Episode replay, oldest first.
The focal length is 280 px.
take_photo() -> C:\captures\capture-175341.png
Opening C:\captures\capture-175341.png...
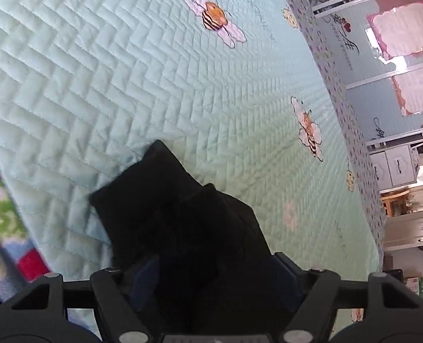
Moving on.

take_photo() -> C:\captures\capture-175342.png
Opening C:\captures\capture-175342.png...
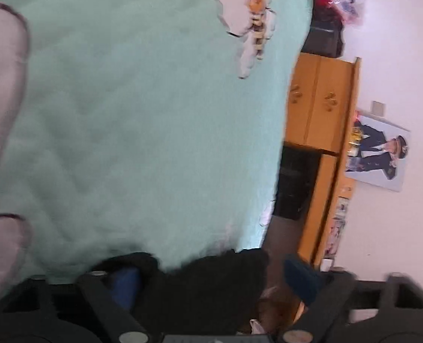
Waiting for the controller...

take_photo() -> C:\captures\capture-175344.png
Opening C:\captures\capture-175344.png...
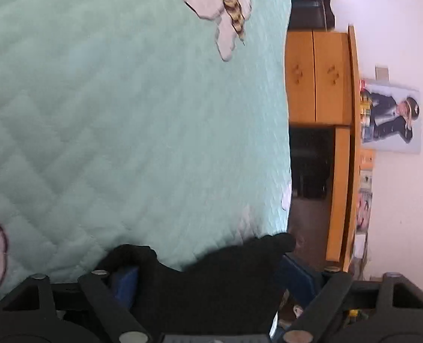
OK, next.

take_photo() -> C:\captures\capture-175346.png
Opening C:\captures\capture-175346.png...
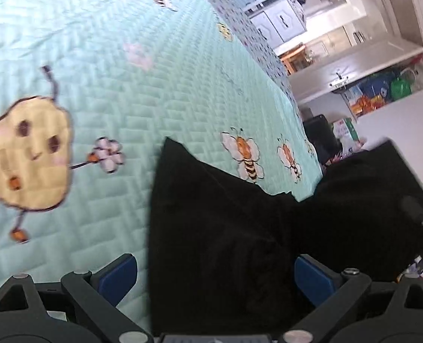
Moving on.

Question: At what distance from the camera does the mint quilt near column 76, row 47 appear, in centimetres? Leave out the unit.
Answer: 22.5

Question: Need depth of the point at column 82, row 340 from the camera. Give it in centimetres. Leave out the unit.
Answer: 5.3

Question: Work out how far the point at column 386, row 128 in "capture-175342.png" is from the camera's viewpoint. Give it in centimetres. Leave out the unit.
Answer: 144.4

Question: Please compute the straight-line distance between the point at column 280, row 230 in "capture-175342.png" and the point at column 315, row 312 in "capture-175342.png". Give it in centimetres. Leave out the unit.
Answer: 151.4

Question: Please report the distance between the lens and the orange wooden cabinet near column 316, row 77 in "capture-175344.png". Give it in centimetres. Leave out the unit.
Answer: 105.7

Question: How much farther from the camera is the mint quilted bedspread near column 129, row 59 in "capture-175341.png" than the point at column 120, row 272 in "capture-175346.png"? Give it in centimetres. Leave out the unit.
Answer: 13.3

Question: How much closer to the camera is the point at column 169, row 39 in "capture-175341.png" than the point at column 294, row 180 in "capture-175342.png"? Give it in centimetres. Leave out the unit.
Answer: 101.0

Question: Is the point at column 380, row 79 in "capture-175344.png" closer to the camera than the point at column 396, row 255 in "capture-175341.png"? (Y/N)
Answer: Y

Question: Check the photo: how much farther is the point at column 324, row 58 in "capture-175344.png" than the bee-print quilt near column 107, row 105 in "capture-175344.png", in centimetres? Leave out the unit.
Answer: 91.1

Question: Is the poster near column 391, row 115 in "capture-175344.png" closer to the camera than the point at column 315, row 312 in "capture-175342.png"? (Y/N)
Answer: N

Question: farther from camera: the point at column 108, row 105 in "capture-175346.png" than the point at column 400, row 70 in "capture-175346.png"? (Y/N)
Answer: N

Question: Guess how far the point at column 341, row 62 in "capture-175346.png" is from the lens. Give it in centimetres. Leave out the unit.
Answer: 275.0

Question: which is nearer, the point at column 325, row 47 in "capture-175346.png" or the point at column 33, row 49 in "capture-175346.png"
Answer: point at column 33, row 49 in "capture-175346.png"

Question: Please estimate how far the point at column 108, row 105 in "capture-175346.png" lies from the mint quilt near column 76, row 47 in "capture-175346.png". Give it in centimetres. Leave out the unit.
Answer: 6.8

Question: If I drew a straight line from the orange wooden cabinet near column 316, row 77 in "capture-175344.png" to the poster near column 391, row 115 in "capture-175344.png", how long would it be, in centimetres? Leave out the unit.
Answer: 63.9

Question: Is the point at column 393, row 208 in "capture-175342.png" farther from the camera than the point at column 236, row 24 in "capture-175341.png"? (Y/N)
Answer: Y

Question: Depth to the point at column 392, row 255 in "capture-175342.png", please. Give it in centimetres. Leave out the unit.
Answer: 144.8

